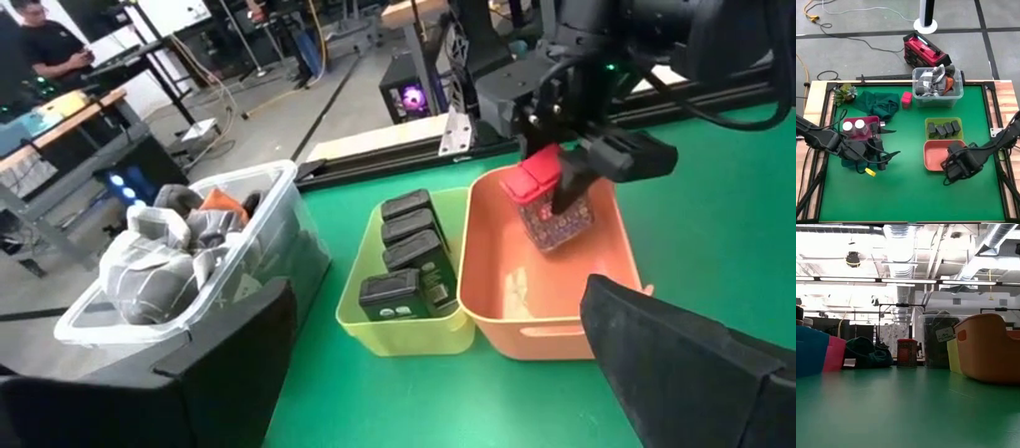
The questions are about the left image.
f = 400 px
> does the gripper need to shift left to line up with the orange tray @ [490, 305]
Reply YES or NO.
NO
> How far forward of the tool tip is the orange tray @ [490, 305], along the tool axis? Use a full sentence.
The orange tray @ [490, 305] lies ahead of the gripper tips, along the gripper axis, by 254 millimeters.
